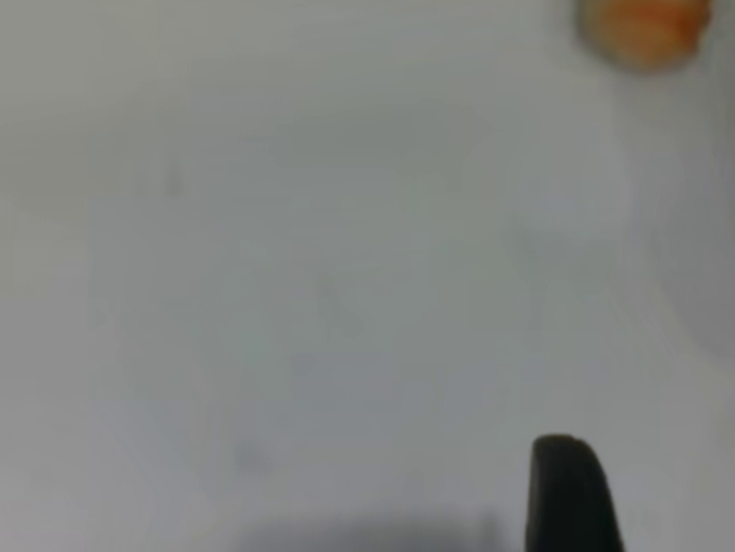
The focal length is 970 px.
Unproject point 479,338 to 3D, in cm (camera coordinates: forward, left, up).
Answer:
(43.8, -5.1, -2.8)

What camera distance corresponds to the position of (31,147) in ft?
1.556

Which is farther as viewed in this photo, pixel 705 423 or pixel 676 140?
pixel 676 140

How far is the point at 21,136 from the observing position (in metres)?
0.476

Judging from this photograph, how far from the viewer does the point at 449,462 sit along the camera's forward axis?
42.5 centimetres

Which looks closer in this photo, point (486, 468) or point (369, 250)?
point (486, 468)

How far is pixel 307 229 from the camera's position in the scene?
456 millimetres

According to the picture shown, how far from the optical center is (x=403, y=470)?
0.425m

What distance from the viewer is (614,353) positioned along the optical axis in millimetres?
433

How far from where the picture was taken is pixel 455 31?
47.9cm

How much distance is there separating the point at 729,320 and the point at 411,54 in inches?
7.70

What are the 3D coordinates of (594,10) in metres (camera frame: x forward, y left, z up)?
(0.449, -0.104, 0.123)

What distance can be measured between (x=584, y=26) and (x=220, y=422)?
257 mm

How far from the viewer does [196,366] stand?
442 millimetres

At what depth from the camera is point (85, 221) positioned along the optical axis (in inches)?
18.22

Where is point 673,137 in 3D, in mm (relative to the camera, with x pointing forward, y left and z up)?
(459, -145, 66)

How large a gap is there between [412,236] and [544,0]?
0.453 feet

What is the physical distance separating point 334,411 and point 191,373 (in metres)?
0.067

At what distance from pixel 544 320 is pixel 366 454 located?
100 mm

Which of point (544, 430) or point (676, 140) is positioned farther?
point (676, 140)

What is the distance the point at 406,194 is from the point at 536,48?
0.099 m
